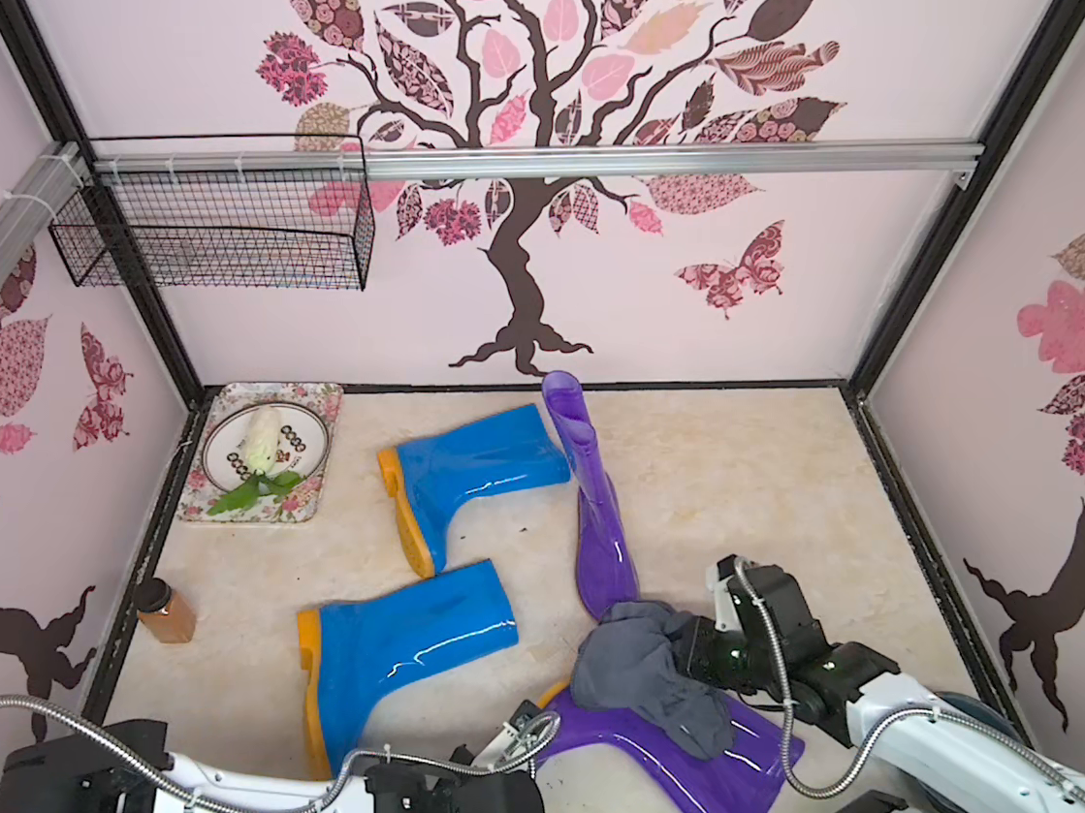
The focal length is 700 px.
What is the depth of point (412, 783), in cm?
60.3
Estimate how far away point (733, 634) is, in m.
0.756
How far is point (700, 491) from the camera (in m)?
1.093
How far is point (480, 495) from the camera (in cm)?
106.4
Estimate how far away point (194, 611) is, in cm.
96.6
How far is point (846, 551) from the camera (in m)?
1.022
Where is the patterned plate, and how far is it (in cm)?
(303, 442), 114.2 cm
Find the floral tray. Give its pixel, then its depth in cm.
(205, 493), 108.6 cm
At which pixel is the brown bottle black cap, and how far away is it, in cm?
(168, 615), 87.6 cm
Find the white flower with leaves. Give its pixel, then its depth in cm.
(262, 430), 110.8 cm
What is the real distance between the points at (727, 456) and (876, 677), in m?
0.580
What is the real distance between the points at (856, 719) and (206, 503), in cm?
90.4
